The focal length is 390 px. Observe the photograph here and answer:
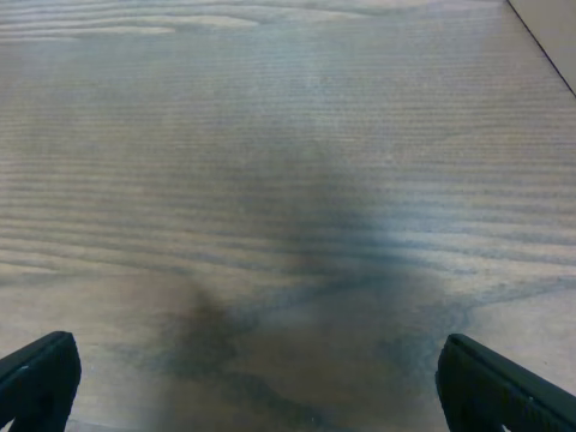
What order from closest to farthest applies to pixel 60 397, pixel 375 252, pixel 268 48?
pixel 60 397 → pixel 375 252 → pixel 268 48

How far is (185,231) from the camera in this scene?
19.7 cm

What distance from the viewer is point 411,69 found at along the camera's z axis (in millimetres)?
240

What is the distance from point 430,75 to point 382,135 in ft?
0.176

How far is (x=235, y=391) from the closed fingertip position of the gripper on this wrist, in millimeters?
79

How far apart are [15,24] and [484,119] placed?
1.128 ft

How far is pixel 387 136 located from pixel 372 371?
0.400 ft

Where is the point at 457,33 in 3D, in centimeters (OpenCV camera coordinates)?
(10.6, -11.5, 25.2)

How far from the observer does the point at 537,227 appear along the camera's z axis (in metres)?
0.190

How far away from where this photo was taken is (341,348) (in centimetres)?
16.8

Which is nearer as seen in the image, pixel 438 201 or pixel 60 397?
pixel 60 397

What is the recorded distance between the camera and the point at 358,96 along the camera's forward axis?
232 millimetres

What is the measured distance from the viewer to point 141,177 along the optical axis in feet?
0.703

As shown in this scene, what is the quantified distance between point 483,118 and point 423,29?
0.077 m

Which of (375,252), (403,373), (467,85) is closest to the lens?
(403,373)

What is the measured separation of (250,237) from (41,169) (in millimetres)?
137

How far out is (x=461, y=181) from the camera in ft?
0.666

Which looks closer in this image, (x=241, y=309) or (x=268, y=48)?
(x=241, y=309)

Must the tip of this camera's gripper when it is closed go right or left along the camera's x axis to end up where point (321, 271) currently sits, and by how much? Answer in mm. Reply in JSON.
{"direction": "right", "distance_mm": 24}

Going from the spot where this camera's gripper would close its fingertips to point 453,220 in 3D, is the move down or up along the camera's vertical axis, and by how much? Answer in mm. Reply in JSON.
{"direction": "up", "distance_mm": 32}

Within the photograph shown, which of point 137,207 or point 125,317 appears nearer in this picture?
point 125,317

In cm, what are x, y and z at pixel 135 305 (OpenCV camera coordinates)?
(-7.3, 4.3, 18.0)

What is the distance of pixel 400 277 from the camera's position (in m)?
0.181

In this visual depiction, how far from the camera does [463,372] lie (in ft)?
0.283

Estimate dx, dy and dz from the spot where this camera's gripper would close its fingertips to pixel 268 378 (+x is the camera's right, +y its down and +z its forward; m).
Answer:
(0.000, 0.035, 0.069)

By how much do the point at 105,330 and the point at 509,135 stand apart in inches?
8.94

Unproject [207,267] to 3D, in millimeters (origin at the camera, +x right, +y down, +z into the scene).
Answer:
(-40, 25, 188)
